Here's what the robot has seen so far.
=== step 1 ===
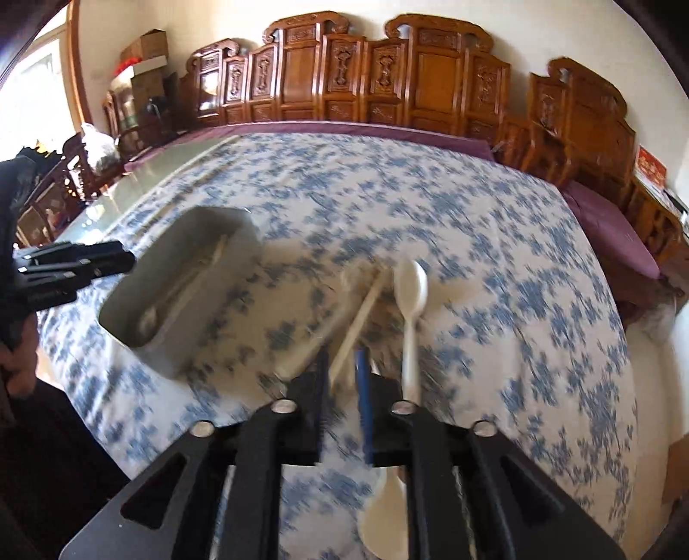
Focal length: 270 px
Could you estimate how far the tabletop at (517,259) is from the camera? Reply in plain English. Judging by eye, the tabletop at (517,259) is 0.314m from the camera.
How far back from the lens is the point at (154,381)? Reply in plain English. The depth of the point at (154,381) is 0.210m.
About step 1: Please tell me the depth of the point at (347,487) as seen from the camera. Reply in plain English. Relative to the camera, the point at (347,487) sits at a depth of 0.159m.
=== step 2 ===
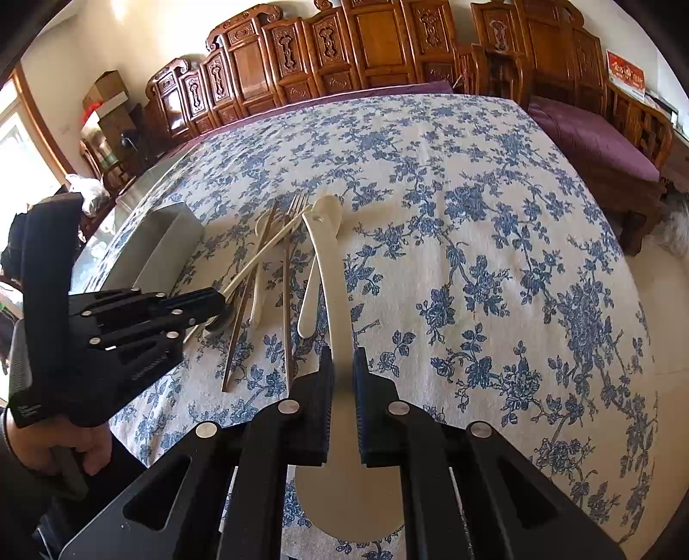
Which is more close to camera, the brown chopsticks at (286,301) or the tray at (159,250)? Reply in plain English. Of the brown chopsticks at (286,301) and the tray at (159,250), the one in front from the camera's view is the brown chopsticks.
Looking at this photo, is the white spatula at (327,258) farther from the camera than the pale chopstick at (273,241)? No.
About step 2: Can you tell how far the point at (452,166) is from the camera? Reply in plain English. The point at (452,166) has a depth from the camera of 0.296m.
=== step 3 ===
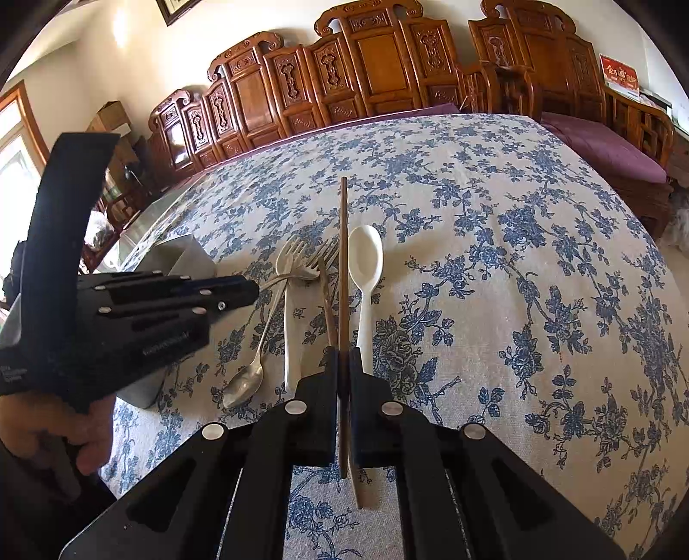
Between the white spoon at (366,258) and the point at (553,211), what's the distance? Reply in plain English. A string stretched from the white spoon at (366,258) to the point at (553,211) would measure 0.214m.
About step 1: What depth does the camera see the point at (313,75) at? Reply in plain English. The depth of the point at (313,75) is 1.045m.
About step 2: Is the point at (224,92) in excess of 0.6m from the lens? Yes.
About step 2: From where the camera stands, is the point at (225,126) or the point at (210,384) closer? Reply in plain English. Looking at the point at (225,126) and the point at (210,384), the camera sits closer to the point at (210,384).
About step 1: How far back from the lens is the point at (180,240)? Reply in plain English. Along the camera's viewing axis, the point at (180,240) is 0.314m out.
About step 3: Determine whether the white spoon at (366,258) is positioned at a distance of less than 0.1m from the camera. No.
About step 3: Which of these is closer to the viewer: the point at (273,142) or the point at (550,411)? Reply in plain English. Measured from the camera, the closer of the point at (273,142) and the point at (550,411) is the point at (550,411).
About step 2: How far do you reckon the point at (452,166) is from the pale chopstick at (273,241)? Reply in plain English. The 3D distance between the point at (452,166) and the pale chopstick at (273,241) comes to 0.242m.
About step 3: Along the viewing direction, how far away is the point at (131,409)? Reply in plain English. Judging by eye, the point at (131,409) is 0.199m from the camera.
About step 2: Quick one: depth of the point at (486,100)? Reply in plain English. From the lens, the point at (486,100) is about 0.434m away.
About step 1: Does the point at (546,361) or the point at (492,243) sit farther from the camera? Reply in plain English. Seen from the camera, of the point at (546,361) and the point at (492,243) the further one is the point at (492,243).
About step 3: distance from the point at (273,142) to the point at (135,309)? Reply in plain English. As the crow flies, the point at (273,142) to the point at (135,309) is 1.446m.
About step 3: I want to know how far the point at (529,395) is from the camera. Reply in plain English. The point at (529,395) sits 0.122m from the camera.
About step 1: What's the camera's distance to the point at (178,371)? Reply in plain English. From where the picture was taken, the point at (178,371) is about 0.214m away.
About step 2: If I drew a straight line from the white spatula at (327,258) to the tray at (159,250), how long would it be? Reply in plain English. The distance from the white spatula at (327,258) to the tray at (159,250) is 0.265m.
